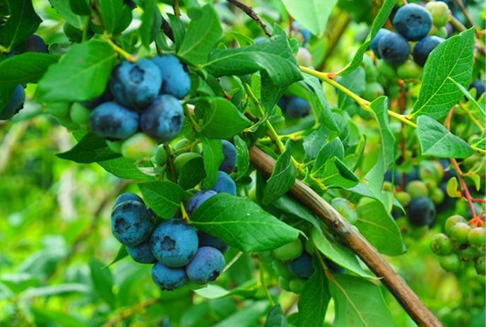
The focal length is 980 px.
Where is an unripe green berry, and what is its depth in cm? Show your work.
Position in the image: (138, 147)
Endpoints: (121, 150), (156, 143)
Size in the image = √((156 - 121)² + (150 - 143)²) = 36 px
True size ≈ 1.1 cm
Distance from the camera = focal length × true size / size in the image = 980 × 1.1 / 36 = 29.9 cm
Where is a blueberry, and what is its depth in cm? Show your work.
Position in the image: (135, 83)
Endpoints: (111, 91), (159, 74)
Size in the image = √((159 - 111)² + (91 - 74)²) = 51 px
True size ≈ 1.5 cm
Distance from the camera = focal length × true size / size in the image = 980 × 1.5 / 51 = 28.8 cm
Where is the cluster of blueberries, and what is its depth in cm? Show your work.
Position in the image: (174, 234)
Endpoints: (137, 261), (236, 191)
Size in the image = √((236 - 137)² + (261 - 191)²) = 121 px
True size ≈ 4.2 cm
Distance from the camera = focal length × true size / size in the image = 980 × 4.2 / 121 = 34.0 cm
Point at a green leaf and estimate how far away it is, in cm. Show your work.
Position in the image: (242, 224)
Endpoints: (197, 210), (294, 239)
Size in the image = √((294 - 197)² + (239 - 210)²) = 101 px
True size ≈ 3.5 cm
Distance from the camera = focal length × true size / size in the image = 980 × 3.5 / 101 = 34.0 cm
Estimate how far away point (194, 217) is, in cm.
33.8
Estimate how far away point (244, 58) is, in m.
0.326
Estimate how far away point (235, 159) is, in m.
0.362
